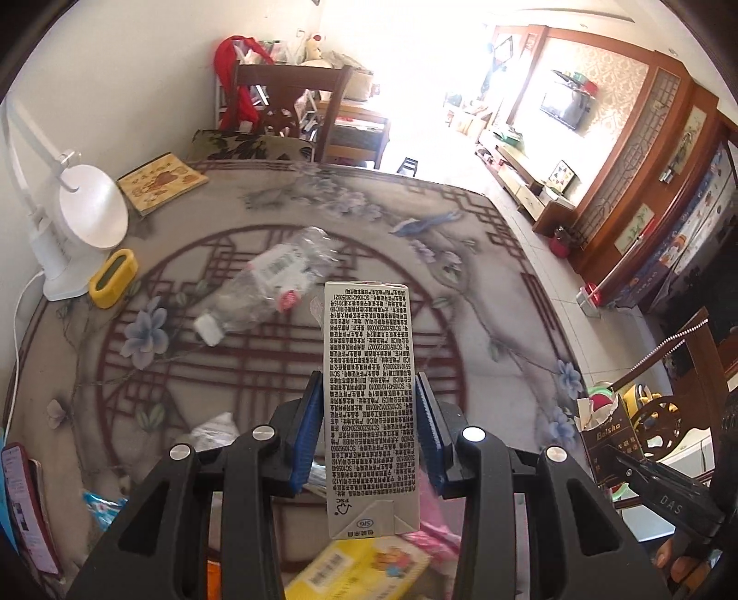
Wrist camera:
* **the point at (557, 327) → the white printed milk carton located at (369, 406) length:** 42.4 centimeters
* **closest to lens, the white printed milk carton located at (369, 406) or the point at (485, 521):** The point at (485, 521)
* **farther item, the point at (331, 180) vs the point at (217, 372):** The point at (331, 180)
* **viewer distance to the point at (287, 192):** 45.3 centimeters
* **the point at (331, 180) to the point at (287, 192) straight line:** 9.9 centimeters
